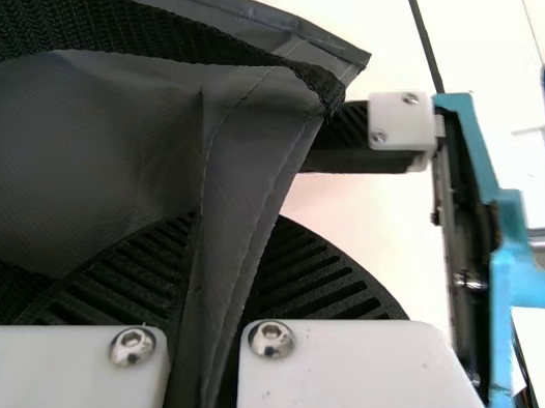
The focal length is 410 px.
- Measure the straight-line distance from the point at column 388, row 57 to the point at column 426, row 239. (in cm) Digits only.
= 23.1
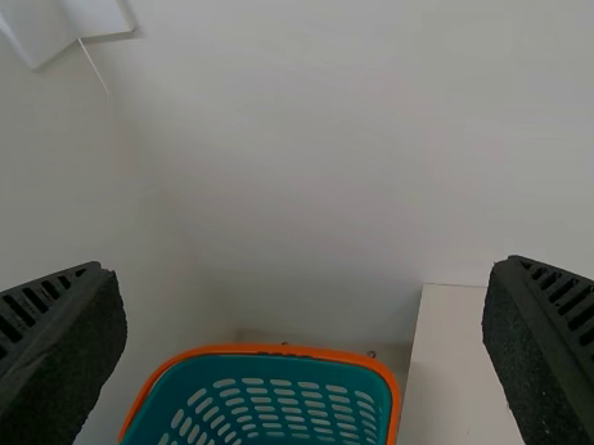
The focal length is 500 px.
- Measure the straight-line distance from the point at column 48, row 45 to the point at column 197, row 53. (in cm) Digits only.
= 14.1
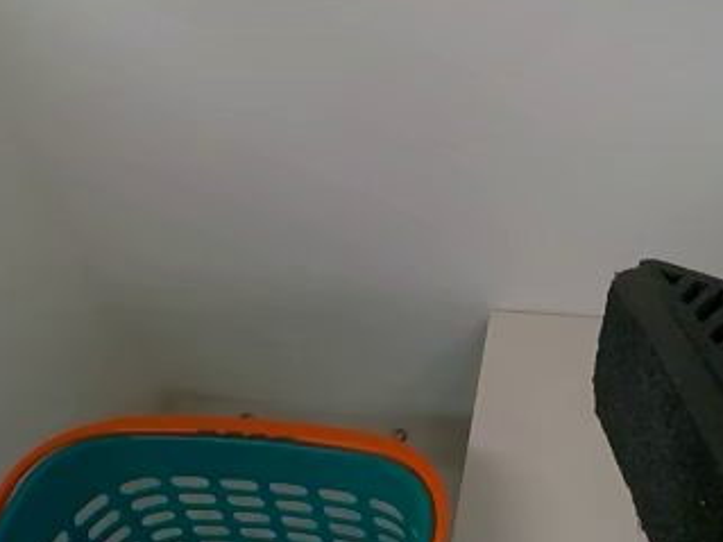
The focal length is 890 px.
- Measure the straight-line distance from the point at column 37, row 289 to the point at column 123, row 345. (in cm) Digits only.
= 12.7
